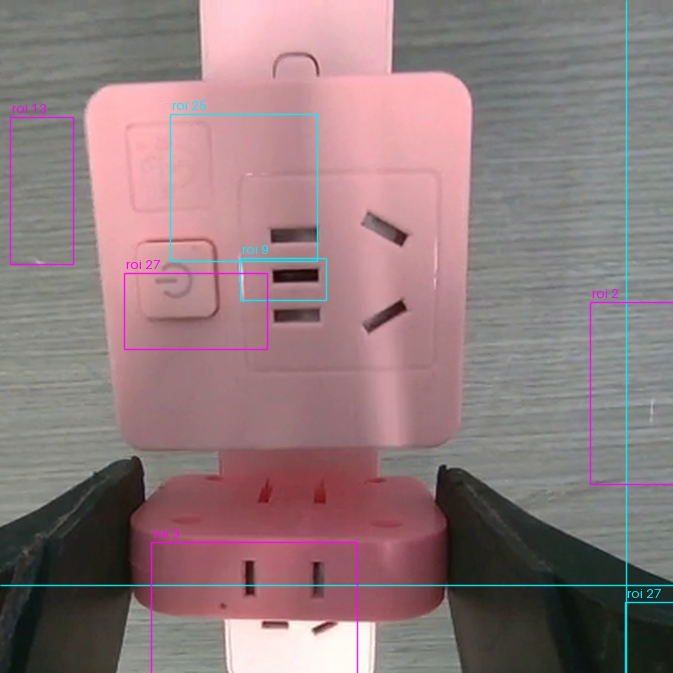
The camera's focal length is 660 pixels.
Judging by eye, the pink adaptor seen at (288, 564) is 112 millimeters from the camera.
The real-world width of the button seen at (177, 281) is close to 13 millimeters.
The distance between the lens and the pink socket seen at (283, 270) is 111 millimeters.
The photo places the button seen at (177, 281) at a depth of 111 millimeters.
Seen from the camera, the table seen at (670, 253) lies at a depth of 191 millimeters.
